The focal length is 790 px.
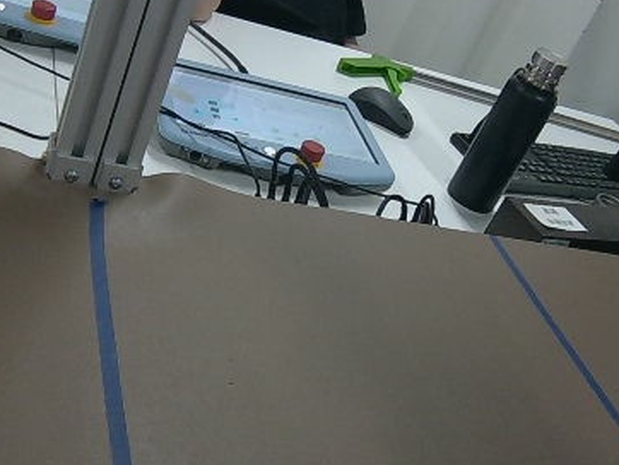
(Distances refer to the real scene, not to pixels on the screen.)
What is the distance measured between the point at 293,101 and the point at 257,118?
0.098m

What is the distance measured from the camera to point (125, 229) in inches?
22.73

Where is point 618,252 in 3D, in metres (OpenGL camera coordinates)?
(0.399, -0.025, -1.017)

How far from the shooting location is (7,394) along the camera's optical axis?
43.1cm

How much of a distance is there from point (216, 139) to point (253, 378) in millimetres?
439

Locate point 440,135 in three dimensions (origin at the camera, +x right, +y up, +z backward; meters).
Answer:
(0.206, 0.152, -1.240)

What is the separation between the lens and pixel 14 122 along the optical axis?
32.64 inches

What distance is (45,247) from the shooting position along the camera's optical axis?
0.533m

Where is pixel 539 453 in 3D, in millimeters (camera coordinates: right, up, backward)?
(161, -155, -559)

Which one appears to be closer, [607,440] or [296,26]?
[607,440]

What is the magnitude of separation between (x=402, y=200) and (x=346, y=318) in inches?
11.42

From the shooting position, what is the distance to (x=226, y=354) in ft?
1.701

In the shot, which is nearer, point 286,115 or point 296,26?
point 286,115

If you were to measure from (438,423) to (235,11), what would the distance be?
1.051 m

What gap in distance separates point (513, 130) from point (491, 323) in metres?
0.418

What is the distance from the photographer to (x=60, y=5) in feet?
3.353

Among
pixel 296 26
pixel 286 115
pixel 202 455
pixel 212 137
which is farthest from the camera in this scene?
pixel 296 26

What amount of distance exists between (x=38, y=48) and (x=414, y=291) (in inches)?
23.13

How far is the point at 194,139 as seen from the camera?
2.878ft

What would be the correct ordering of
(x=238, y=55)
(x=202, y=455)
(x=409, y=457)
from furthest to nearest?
(x=238, y=55) → (x=409, y=457) → (x=202, y=455)

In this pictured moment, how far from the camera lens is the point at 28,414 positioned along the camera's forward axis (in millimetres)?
426

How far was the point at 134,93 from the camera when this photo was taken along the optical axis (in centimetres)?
55.9

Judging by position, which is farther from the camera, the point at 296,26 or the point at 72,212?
the point at 296,26
